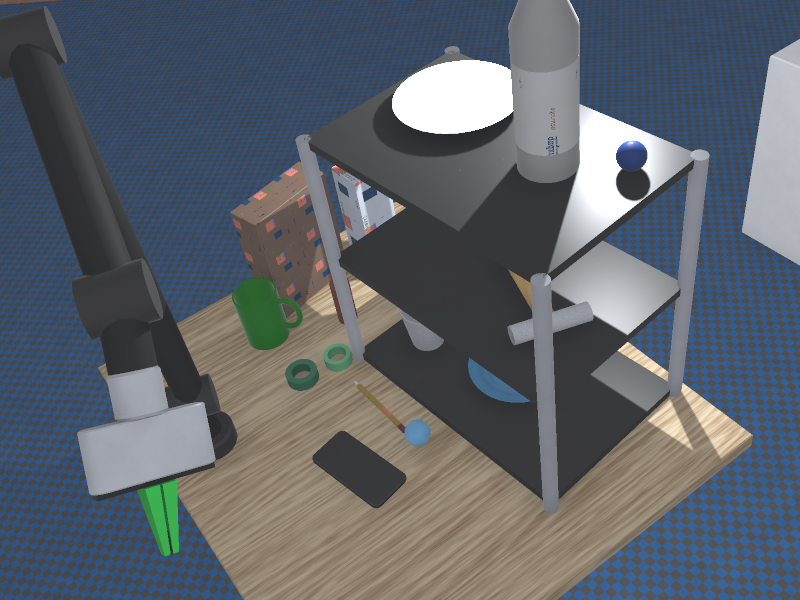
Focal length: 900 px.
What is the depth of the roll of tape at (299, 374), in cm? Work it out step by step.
Real size ≈ 5.2 cm
Opposite edges: (287, 379), (317, 369)
Apparent size = √((317 - 287)² + (379 - 369)²) = 32 px
Depth = focal length × real size / apparent size = 900 × 5.2 / 32 = 146.2 cm
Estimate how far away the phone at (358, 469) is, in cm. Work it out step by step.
Real size ≈ 6.8 cm
Opposite edges: (346, 486), (372, 451)
Apparent size = √((372 - 346)² + (486 - 451)²) = 44 px
Depth = focal length × real size / apparent size = 900 × 6.8 / 44 = 139.1 cm
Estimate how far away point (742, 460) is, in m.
2.34
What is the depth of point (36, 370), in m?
2.95
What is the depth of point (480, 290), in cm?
127.1
